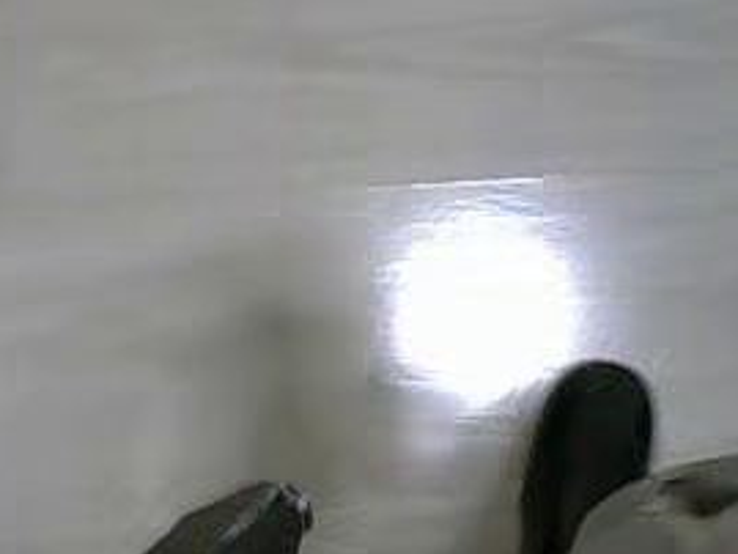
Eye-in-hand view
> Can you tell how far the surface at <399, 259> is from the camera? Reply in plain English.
Close to 61.6 centimetres.
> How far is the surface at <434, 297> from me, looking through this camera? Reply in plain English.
It's roughly 61.4 centimetres from the lens.
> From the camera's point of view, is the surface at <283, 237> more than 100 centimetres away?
No
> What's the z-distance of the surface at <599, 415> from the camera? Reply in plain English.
That's 59.4 centimetres.
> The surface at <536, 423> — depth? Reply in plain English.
Close to 61.0 centimetres.
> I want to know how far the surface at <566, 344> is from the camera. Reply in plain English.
Estimated at 61.0 centimetres.
